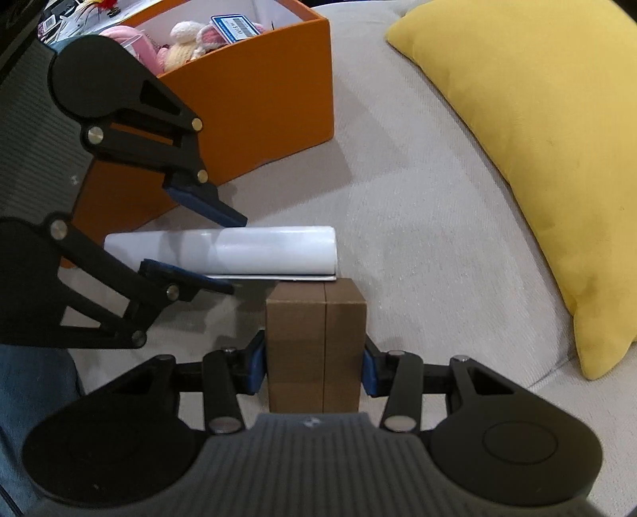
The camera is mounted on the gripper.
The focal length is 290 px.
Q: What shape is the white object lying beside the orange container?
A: It is a long cylinder, like a roll.
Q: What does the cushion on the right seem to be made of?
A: Soft fabric
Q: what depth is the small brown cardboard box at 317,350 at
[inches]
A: Looks like 4 in.
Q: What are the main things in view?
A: Two grippers, a brown box, a white roll, an orange box with items inside, a yellow cushion, a pale sofa
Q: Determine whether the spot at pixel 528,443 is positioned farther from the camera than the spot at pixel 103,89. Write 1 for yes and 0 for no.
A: 0
